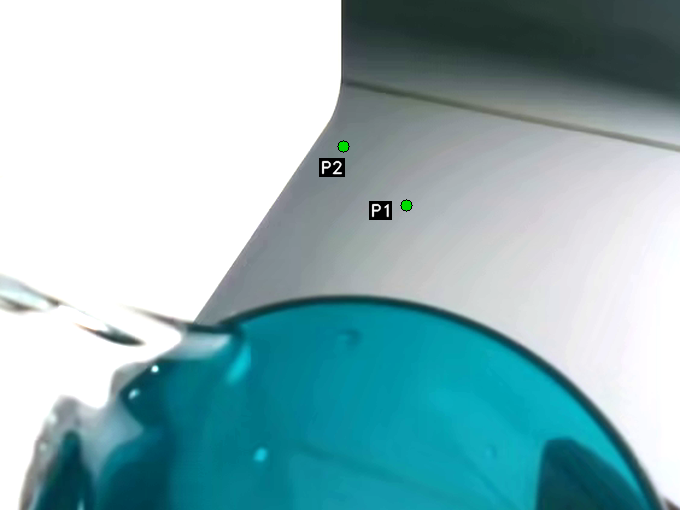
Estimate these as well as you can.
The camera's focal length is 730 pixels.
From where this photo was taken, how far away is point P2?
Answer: ~656 mm
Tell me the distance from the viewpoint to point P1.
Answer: ~614 mm
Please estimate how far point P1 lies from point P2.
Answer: ~87 mm
